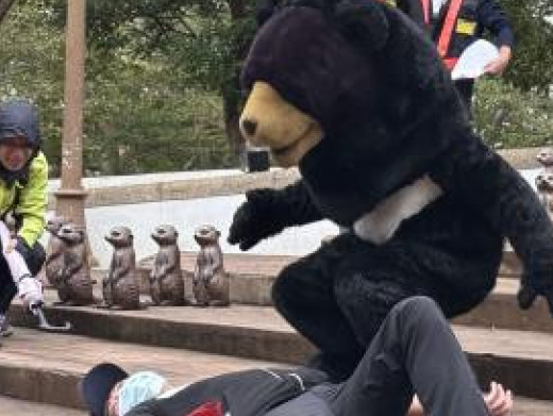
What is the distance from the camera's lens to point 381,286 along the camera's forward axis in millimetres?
6238

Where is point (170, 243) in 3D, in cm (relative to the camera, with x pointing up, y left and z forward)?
(-19, 57, 1050)

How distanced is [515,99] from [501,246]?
2531 cm

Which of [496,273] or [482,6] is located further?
[482,6]

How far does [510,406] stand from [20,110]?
3.68 m

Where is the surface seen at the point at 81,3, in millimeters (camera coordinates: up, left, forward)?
(1324, 1265, 12589)

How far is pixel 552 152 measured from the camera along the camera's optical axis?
12.6m

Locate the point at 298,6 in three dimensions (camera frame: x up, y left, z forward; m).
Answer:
(0.64, -0.07, 6.16)

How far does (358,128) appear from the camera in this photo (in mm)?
6166

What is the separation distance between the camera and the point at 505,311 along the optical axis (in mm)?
8912

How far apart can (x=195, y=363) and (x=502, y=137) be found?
2273cm

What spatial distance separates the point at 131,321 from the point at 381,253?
379 centimetres

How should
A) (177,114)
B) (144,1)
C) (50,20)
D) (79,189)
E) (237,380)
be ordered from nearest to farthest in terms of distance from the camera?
(237,380) < (79,189) < (144,1) < (50,20) < (177,114)

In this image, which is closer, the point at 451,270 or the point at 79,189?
the point at 451,270

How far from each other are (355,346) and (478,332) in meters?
2.23

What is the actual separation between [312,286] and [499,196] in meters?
0.82

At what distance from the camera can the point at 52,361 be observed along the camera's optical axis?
29.3 feet

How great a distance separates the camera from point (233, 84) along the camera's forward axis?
20.2 meters

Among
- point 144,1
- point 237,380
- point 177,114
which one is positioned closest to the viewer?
point 237,380

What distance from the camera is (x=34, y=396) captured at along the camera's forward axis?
338 inches

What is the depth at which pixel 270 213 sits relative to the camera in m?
6.86

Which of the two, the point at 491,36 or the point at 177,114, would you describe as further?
the point at 177,114

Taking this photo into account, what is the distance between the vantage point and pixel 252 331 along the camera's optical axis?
8757 millimetres
